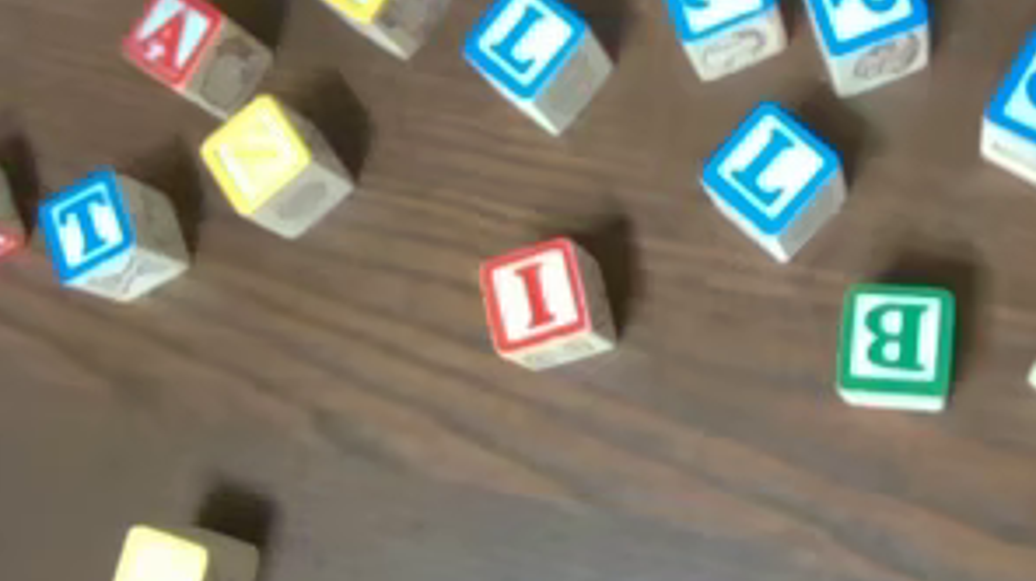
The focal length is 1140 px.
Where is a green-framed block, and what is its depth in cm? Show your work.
Position in the image: (894, 358)
Edges: (892, 408), (902, 286)
Size in pixels = sqrt((902 - 892)^2 + (408 - 286)^2) = 122 px
True size: about 3.4 cm
Distance = focal length * true size / size in pixels = 1140 * 3.4 / 122 = 31.8 cm
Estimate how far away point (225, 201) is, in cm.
39.8
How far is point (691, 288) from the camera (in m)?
0.359
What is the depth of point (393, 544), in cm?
37.2
